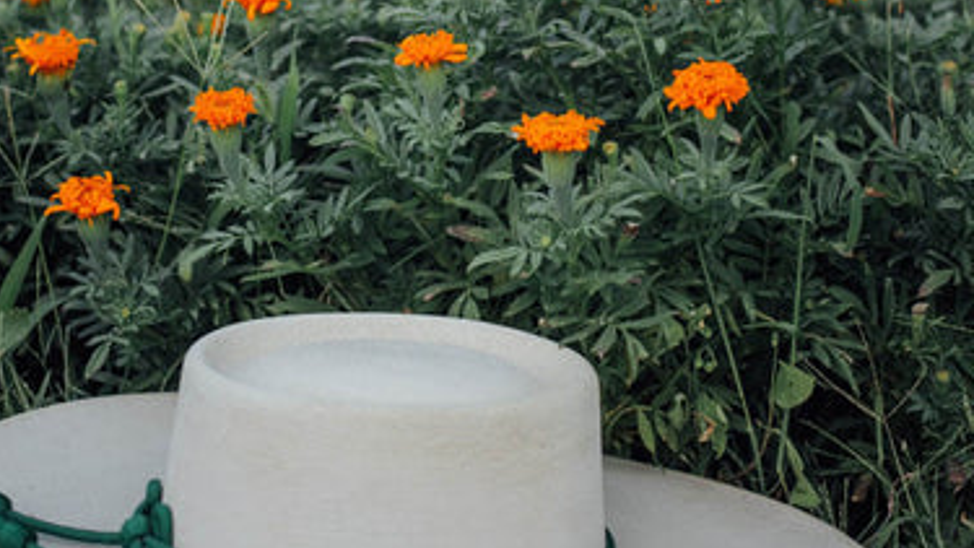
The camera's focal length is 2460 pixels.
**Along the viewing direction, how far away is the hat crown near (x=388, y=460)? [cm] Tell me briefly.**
About 100.9 centimetres from the camera.

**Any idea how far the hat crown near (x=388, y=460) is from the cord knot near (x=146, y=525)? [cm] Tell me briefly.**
~12.1 centimetres

